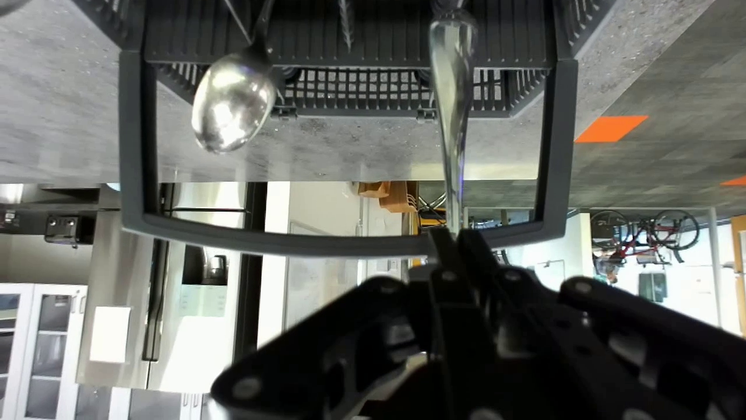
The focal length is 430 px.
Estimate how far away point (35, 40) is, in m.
0.45
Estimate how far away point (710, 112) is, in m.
3.02
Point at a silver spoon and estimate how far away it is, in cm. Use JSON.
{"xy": [233, 101], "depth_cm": 21.4}
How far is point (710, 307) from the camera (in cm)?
599.1
